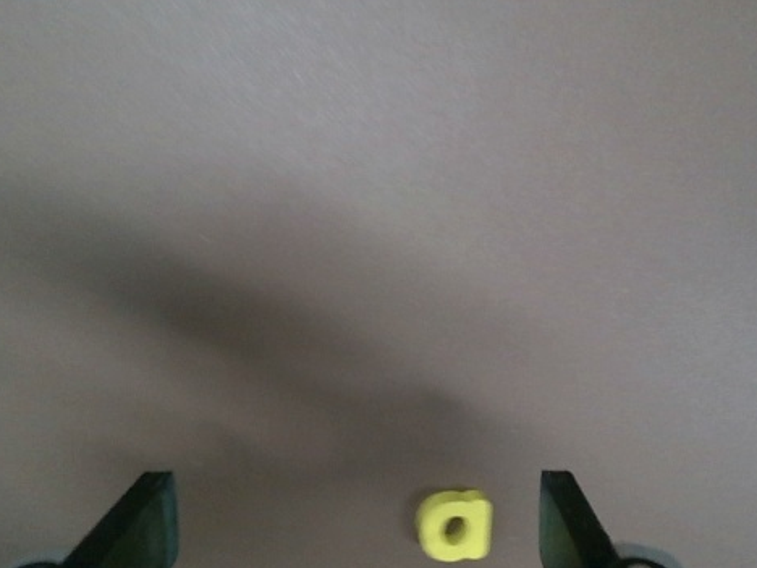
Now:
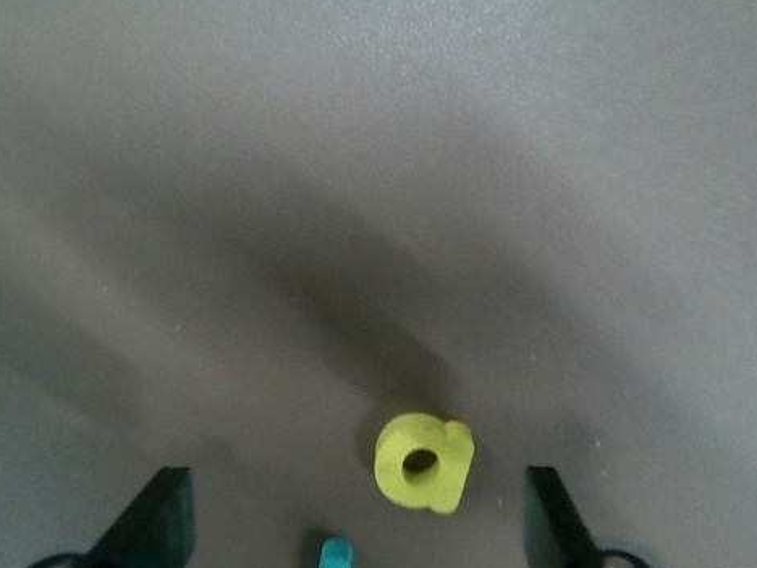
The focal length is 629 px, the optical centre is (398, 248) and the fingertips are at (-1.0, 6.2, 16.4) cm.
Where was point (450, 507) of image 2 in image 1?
[483, 553]
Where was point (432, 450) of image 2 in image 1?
[460, 515]
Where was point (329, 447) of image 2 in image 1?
[383, 534]
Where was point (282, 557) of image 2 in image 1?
out of view
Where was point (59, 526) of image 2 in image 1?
out of view
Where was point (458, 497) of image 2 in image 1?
[488, 544]
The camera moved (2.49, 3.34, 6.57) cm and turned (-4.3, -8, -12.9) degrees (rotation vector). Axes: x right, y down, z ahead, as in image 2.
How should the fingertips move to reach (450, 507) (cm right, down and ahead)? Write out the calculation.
Match in image 1: (483, 553)
Lens distortion: small
With the camera's turn undone = (483, 553) rotated by (4.3, 8, 12.9) degrees = (504, 523)
Parallax in x = 504 - 450 = 54 px
Pixels from centre = 504 - 398 = 106 px
Depth = (focal length * move right - pixels from centre * move ahead) / parallax = (629 * 2.49 - 106 * 6.57) / 54 = (1566.21 - 696.42) / 54 = 869.79 / 54 = 16.1 cm
Right of the camera = (x - centre x) * depth / focal length = (450 - 398) * 16.1 / 629 = 1.3 cm
Down from the camera = (y - centre y) * depth / focal length = (507 - 248) * 16.1 / 629 = 6.6 cm
From the fingertips = (right, down, depth) - fingertips = (1.3, 6.6, 16.1) - (-1.0, 6.2, 16.4) = (2.3, 0.4, -0.3) cm
Between the fingers? maybe
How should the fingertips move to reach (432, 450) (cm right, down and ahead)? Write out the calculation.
Match in image 1: (460, 515)
Lens distortion: small
With the camera's turn undone = (460, 515) rotated by (4.3, 8, 12.9) degrees = (491, 482)
Parallax in x = 491 - 432 = 59 px
Pixels from centre = 491 - 398 = 93 px
Depth = (focal length * move right - pixels from centre * move ahead) / parallax = (629 * 2.49 - 93 * 6.57) / 59 = (1566.21 - 611.01) / 59 = 955.2 / 59 = 16.2 cm
Right of the camera = (x - centre x) * depth / focal length = (432 - 398) * 16.2 / 629 = 0.9 cm
Down from the camera = (y - centre y) * depth / focal length = (450 - 248) * 16.2 / 629 = 5.2 cm
From the fingertips = (right, down, depth) - fingertips = (0.9, 5.2, 16.2) - (-1.0, 6.2, 16.4) = (1.9, -1.0, -0.2) cm
Between the fingers? yes
